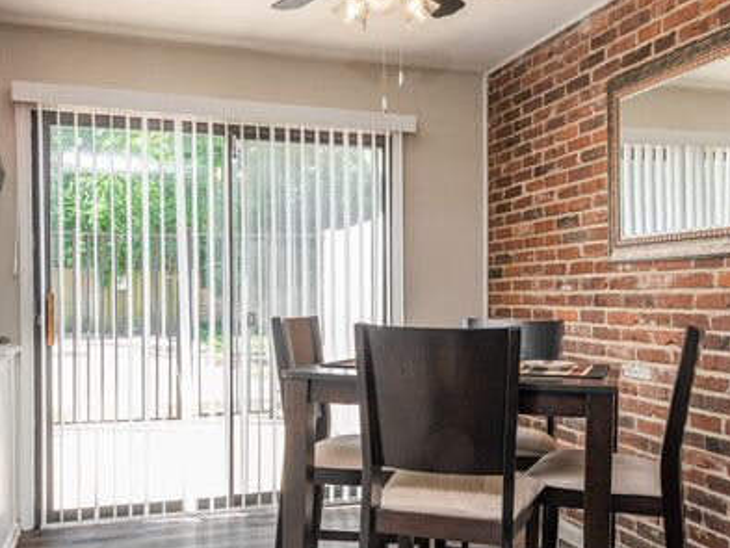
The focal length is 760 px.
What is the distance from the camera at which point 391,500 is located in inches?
80.9

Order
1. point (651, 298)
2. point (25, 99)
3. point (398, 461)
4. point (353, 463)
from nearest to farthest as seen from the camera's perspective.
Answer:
1. point (398, 461)
2. point (353, 463)
3. point (651, 298)
4. point (25, 99)

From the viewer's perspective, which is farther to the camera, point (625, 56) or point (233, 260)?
point (233, 260)

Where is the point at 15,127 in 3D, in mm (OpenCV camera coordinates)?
(-1713, -719, 3885)

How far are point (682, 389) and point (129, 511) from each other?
9.72 ft

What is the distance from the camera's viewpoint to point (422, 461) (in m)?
1.97

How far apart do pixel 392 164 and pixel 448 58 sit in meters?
0.68

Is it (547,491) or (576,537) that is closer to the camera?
(547,491)

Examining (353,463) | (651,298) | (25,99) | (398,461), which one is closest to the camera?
(398,461)

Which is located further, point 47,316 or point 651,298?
point 47,316

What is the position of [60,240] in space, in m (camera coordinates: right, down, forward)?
(-1.51, -0.16, 3.90)

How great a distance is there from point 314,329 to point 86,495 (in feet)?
5.76

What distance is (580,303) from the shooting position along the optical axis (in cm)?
365

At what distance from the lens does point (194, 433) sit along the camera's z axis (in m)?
4.09

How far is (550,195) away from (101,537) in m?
2.80

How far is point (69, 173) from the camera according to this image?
12.9 ft

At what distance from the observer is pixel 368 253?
4.41 m

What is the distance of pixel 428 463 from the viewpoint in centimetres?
196

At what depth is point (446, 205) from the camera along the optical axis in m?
4.60

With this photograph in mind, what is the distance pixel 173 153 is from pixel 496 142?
6.08ft

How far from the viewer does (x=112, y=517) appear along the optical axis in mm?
3964

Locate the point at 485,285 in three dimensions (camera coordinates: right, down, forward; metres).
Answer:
(0.74, 0.07, 4.64)

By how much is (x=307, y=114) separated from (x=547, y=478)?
2633 mm
